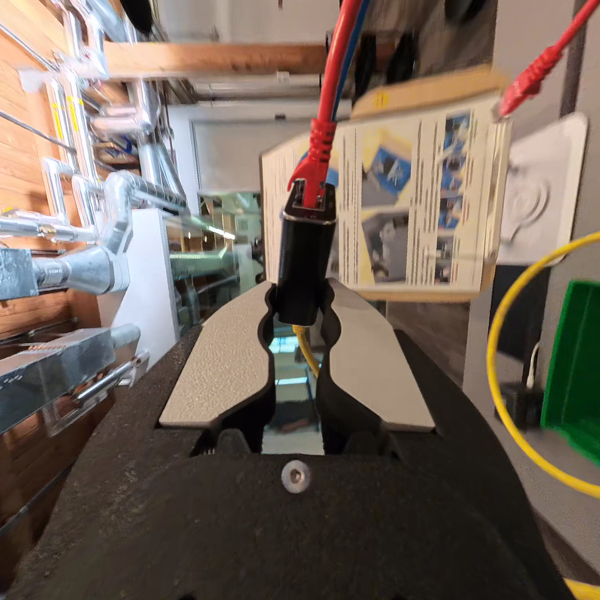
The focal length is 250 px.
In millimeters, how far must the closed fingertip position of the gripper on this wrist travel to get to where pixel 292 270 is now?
35

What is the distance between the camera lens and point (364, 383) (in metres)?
0.07

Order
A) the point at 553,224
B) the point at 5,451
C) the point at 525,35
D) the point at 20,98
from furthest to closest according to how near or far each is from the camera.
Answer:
the point at 20,98 > the point at 5,451 > the point at 525,35 > the point at 553,224

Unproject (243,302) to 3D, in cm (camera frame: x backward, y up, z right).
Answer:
(-10.7, -0.1, -2.4)

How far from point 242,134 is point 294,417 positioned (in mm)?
4553

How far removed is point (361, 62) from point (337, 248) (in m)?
2.60

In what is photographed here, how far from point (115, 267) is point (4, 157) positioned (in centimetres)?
117.2

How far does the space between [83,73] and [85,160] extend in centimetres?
67.1

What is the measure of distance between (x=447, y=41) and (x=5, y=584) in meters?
4.83

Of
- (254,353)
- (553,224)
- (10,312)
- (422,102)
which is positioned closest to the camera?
(254,353)

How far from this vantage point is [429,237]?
0.42 meters

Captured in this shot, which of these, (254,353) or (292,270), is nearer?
(254,353)

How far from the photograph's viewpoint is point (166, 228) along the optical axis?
2856 mm

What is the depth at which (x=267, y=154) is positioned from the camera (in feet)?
1.78

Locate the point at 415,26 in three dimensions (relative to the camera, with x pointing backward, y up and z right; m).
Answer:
(-2.050, 2.226, 0.938)

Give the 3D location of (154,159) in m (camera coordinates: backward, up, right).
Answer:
(-3.010, 1.683, -1.743)

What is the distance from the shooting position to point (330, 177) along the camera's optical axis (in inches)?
17.91

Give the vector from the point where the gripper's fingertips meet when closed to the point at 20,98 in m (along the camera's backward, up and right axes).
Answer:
(-2.106, 1.791, -2.499)

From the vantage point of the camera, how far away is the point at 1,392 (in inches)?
53.95

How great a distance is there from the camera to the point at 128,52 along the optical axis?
228.0 centimetres

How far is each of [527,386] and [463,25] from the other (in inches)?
86.73

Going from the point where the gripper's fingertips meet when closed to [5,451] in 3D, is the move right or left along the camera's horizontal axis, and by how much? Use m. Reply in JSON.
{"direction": "left", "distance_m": 1.997}

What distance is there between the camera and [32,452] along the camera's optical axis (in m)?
2.20

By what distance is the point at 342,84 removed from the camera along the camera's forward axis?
0.260 ft

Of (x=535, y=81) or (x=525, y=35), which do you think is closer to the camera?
(x=535, y=81)

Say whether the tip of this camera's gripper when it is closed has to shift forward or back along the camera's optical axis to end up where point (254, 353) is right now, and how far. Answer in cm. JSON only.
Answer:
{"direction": "back", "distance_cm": 6.2}

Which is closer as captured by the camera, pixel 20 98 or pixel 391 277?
pixel 391 277
